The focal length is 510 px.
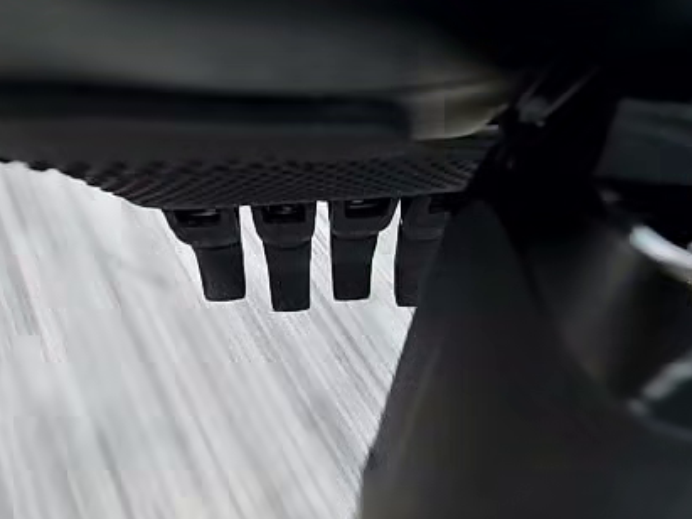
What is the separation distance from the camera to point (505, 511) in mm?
82

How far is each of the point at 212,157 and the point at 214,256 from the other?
0.289ft

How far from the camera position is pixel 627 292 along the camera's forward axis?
64 mm

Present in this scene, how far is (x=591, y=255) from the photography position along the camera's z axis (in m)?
0.066

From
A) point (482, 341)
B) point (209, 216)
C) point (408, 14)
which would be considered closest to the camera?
point (408, 14)

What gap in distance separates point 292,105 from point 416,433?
6.1 cm

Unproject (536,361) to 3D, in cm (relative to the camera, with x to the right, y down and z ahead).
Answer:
(2.6, 1.4, 7.3)

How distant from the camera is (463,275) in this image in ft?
0.267

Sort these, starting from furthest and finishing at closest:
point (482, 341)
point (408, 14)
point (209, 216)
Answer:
1. point (209, 216)
2. point (482, 341)
3. point (408, 14)

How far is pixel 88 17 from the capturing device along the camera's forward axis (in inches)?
2.09

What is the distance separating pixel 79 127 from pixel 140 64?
0.57 inches

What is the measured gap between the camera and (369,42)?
5.9 centimetres

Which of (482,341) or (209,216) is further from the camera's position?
(209,216)

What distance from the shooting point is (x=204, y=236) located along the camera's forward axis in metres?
0.147

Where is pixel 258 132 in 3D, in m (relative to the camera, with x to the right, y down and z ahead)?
(-0.012, -0.017, 0.069)

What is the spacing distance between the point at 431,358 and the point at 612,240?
0.035 metres

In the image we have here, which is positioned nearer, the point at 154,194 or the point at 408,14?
the point at 408,14

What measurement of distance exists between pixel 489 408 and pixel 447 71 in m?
0.050

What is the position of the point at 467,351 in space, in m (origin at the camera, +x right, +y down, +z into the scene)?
(0.019, 0.014, 0.082)

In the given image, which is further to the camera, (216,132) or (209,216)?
(209,216)

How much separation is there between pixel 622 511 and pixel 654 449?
0.039 ft

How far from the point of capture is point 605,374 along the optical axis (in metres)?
0.068

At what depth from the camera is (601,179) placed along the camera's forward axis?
0.225ft
